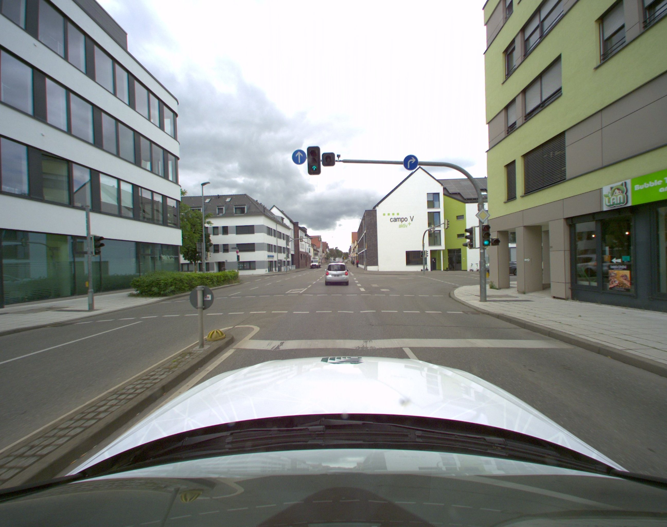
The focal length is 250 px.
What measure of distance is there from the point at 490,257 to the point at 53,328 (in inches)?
756

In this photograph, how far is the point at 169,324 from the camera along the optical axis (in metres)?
7.09

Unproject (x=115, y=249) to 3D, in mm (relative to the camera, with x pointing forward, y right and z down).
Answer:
(39883, -35618, -2014)

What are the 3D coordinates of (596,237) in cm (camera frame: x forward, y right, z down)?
(866, 898, -83)

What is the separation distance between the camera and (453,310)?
8.23 meters

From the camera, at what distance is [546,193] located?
414 inches

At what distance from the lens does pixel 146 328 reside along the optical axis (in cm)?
668

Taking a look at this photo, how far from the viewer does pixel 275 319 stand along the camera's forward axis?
6.98 m

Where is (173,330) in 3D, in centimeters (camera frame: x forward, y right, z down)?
(635, -418, 171)

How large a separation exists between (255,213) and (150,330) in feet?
113

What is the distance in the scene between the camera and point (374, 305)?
8932 mm

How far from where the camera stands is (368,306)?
869 centimetres

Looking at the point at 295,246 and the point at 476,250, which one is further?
the point at 295,246

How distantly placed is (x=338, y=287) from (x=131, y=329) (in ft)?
35.8

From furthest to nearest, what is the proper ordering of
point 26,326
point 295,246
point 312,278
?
point 295,246 → point 312,278 → point 26,326

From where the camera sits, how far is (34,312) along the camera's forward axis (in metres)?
10.1

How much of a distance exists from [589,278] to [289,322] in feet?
38.0

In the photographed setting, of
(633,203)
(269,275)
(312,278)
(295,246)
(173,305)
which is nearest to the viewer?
(633,203)

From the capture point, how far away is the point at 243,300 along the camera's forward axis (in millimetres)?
11450

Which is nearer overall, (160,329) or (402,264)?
(160,329)

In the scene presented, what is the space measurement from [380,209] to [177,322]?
35.2 m

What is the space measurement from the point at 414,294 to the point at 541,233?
21.5ft
